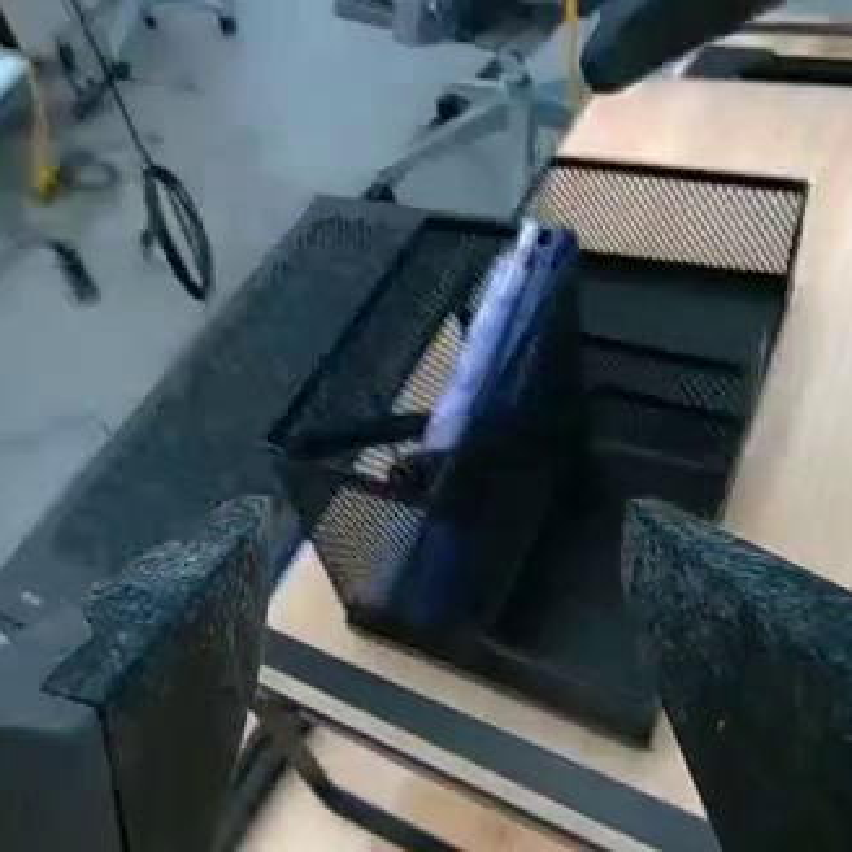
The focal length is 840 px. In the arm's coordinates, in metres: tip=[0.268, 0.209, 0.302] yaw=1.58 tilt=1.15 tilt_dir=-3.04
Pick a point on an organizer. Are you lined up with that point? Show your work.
Organizer: pixel (583, 411)
Going straight down, the gripper lands: below the image
Error right in the image ≈ 0.034 m
Error up in the image ≈ 0.142 m
Image right, in the arm's axes = (cos(yaw), sin(yaw)) = (cos(1.58), sin(1.58)) = (-0.009, 1.000)
Image up, in the arm's axes = (-sin(yaw), cos(yaw)) = (-1.000, -0.009)
Move = error right × image right + error up × image up = 0.034 × (-0.009, 1.000) + 0.142 × (-1.000, -0.009) = (-0.142, 0.033) m
New position = tip + move = (0.268, 0.209) + (-0.142, 0.033) = (0.126, 0.242) m
Distance to move = √((-0.142)² + 0.033²) = 0.146 m
Lined up (within 0.02 m)? 0.146 ≥ 0.02, so no
